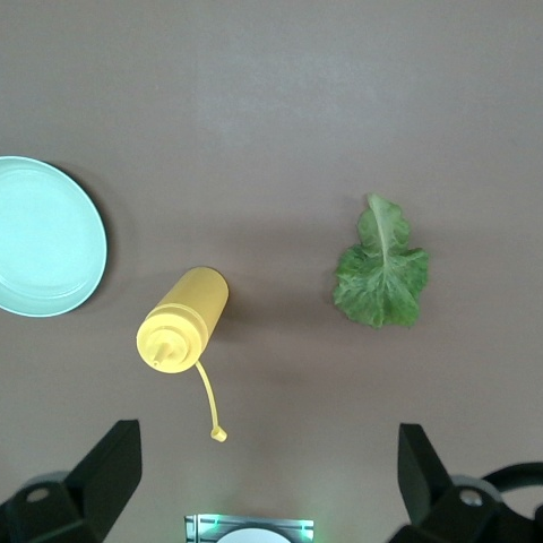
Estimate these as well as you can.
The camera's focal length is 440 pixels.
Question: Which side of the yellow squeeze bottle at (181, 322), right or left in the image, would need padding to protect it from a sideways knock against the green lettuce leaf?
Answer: right

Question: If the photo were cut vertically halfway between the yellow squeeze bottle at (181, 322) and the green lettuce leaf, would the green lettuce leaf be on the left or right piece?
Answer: right

